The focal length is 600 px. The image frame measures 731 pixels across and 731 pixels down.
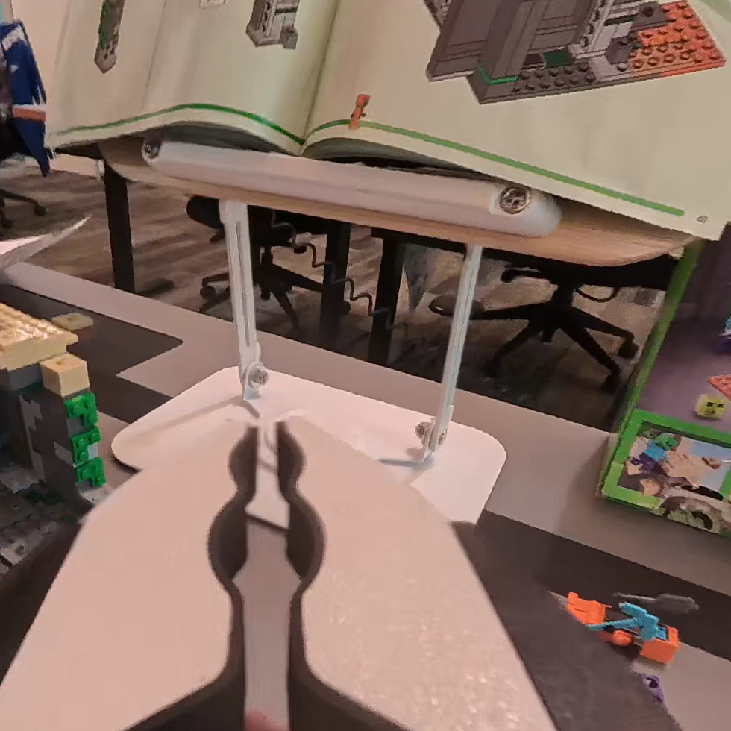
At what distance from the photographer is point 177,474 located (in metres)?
0.101

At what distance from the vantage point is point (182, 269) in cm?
314.6

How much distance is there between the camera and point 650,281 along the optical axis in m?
1.557

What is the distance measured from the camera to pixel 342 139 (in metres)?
0.272

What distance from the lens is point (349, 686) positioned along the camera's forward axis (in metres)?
0.065

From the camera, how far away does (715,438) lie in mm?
353

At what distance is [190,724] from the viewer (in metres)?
0.060
